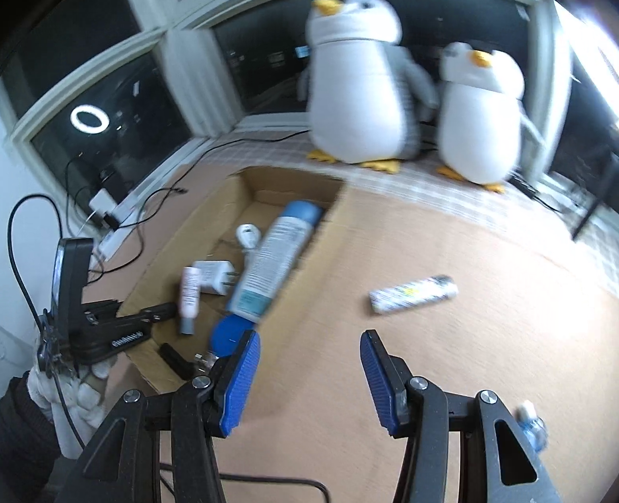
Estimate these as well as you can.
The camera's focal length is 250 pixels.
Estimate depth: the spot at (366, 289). 9.3 inches
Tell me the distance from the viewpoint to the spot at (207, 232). 11.7 inches
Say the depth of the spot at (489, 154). 9.3 inches
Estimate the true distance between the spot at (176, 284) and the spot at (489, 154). 17.1 inches
